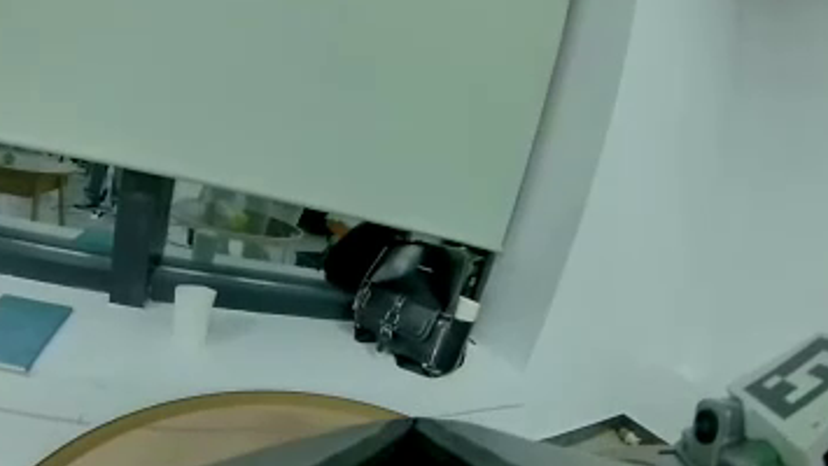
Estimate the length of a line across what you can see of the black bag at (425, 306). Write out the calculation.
Real span ≈ 27.0 cm
Edges: (360, 288), (472, 320)
Span in pixels = √((472 - 360)² + (320 - 288)²) = 116 px
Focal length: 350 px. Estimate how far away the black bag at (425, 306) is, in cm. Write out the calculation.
Depth = focal length · real span / span in pixels = 350 · 27.0 / 116 = 81.5 cm
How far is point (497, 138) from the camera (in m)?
0.87
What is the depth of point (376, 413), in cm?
48.6
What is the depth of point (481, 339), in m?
1.04
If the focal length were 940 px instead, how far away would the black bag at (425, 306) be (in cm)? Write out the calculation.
Depth = focal length · real span / span in pixels = 940 · 27.0 / 116 = 218.8 cm
